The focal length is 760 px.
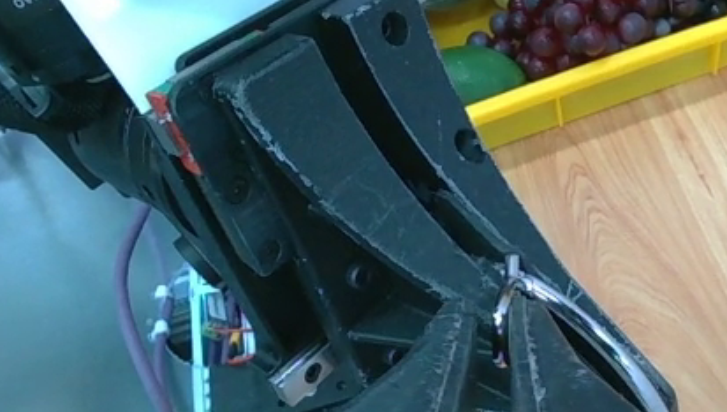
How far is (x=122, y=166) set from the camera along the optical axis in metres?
0.253

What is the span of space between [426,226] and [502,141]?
408 millimetres

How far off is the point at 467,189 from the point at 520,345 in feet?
0.221

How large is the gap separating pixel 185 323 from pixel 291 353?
379 mm

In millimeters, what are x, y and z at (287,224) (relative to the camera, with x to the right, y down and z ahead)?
(-17, 4, 181)

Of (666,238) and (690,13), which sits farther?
(690,13)

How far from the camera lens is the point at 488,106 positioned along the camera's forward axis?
0.518 meters

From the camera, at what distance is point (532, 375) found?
0.324 feet

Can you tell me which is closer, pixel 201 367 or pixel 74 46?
pixel 74 46

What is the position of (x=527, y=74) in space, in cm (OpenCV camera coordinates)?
(12.1, -9.7, 54.8)

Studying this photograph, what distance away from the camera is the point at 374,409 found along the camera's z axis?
92 mm

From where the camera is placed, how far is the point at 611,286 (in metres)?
0.488

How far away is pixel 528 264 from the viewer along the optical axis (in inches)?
6.77

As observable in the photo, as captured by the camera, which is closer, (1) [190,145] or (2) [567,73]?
(1) [190,145]

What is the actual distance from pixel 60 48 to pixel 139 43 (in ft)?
0.203

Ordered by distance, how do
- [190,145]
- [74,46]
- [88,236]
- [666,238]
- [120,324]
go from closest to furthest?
1. [190,145]
2. [74,46]
3. [666,238]
4. [120,324]
5. [88,236]

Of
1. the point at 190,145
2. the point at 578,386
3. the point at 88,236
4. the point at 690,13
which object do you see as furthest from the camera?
the point at 88,236

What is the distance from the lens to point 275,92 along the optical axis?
161mm

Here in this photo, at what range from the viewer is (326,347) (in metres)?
0.209

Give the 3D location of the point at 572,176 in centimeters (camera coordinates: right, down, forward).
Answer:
(15.4, -2.1, 54.0)

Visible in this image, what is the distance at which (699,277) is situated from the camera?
471mm

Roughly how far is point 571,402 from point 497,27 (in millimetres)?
533
